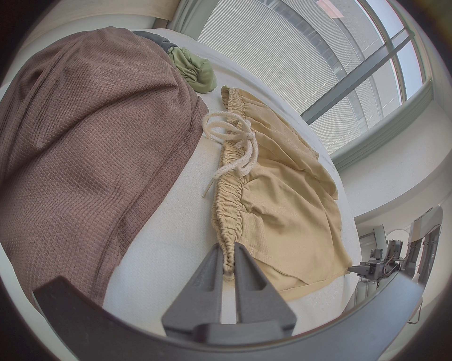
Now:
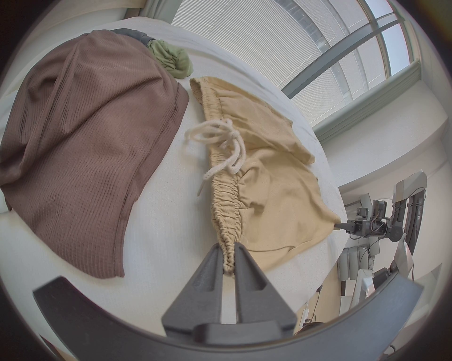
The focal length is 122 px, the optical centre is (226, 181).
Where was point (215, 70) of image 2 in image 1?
[239, 89]
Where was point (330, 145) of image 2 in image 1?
[346, 174]
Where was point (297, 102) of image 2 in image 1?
[314, 129]
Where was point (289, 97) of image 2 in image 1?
[308, 123]
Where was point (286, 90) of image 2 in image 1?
[304, 116]
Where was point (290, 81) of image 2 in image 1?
[308, 108]
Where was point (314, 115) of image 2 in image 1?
[331, 143]
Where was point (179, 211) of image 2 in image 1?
[180, 278]
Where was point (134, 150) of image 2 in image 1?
[122, 186]
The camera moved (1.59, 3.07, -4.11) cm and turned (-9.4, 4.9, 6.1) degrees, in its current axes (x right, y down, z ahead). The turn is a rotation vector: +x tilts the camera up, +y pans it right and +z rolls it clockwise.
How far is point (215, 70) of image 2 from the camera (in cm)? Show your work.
Match in image 1: (239, 89)
Lens distortion: too large to triangulate
Depth by eye: about 31.0 cm
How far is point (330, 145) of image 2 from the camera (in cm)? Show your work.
Match in image 1: (346, 174)
Lens distortion: too large to triangulate
Depth by eye: about 154.3 cm
